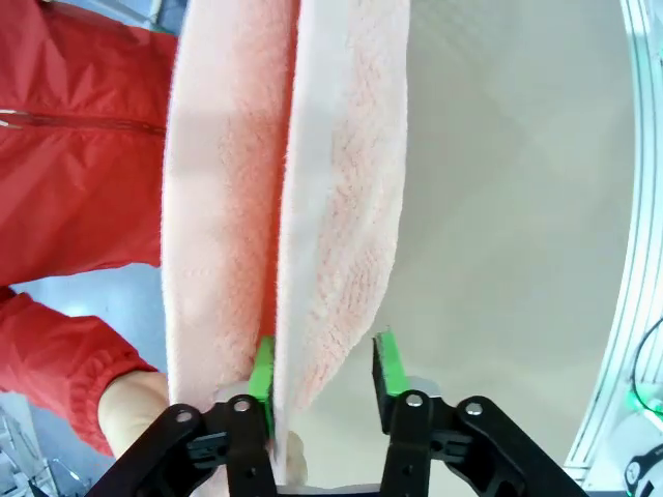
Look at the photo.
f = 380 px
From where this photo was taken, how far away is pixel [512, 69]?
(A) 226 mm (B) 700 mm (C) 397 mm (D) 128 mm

C

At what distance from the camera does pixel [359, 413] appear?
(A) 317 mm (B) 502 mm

B

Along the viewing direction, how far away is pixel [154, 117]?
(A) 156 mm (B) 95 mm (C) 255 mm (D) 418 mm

D

